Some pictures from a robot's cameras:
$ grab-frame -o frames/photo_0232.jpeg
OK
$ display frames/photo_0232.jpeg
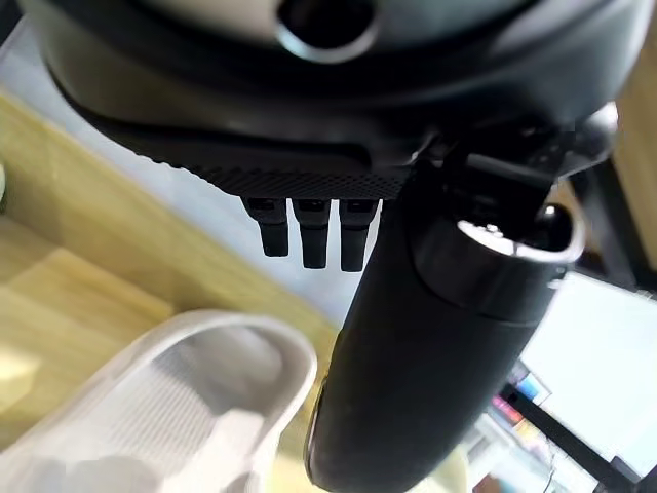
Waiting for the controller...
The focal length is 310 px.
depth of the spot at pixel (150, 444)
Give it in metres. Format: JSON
{"estimate_m": 0.155}
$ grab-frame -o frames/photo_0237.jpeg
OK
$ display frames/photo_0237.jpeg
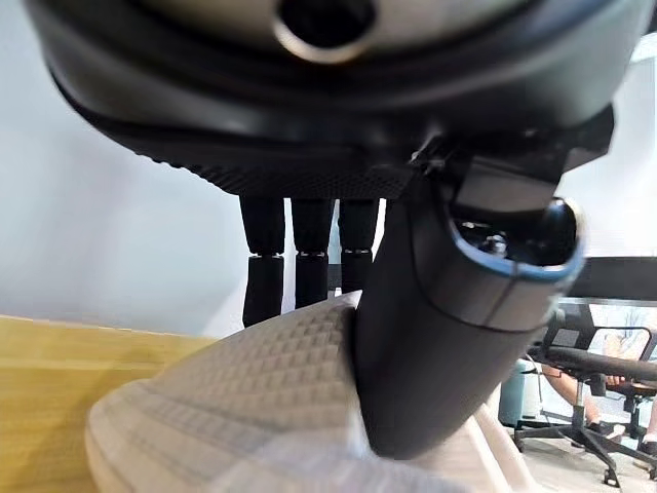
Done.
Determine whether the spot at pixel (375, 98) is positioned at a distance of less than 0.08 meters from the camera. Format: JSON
{"estimate": true}
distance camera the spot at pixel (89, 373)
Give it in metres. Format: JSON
{"estimate_m": 0.115}
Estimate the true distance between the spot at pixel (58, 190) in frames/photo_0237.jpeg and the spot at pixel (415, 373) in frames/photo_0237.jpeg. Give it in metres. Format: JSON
{"estimate_m": 0.194}
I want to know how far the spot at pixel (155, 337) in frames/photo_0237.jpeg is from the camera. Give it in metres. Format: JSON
{"estimate_m": 0.138}
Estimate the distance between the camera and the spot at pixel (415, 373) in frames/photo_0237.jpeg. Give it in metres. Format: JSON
{"estimate_m": 0.060}
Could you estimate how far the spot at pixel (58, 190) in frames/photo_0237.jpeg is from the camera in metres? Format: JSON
{"estimate_m": 0.158}
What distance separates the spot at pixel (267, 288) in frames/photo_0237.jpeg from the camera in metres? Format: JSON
{"estimate_m": 0.150}
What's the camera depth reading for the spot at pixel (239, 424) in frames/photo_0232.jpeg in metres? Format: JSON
{"estimate_m": 0.198}
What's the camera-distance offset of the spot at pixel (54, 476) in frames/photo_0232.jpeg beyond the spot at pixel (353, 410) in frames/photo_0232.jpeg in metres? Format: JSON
{"estimate_m": 0.048}
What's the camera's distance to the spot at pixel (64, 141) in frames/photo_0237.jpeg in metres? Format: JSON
{"estimate_m": 0.158}
